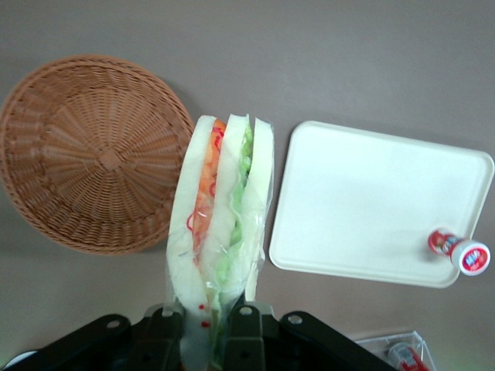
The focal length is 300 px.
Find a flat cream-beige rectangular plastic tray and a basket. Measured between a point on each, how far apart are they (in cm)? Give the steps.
Flat cream-beige rectangular plastic tray: at (371, 201), depth ≈ 53.8 cm
Basket: at (86, 154), depth ≈ 47.2 cm
Gap across the image ≈ 48.4 cm
Depth gap = 53.8 - 47.2 = 6.6 cm
Total distance = sqrt(gap across the image^2 + depth gap^2) = sqrt(48.4^2 + 6.6^2) = 48.8 cm
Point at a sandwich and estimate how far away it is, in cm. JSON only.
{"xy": [220, 216], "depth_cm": 13.3}
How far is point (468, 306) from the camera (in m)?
0.60
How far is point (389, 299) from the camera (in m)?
0.59
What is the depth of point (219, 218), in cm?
13.3
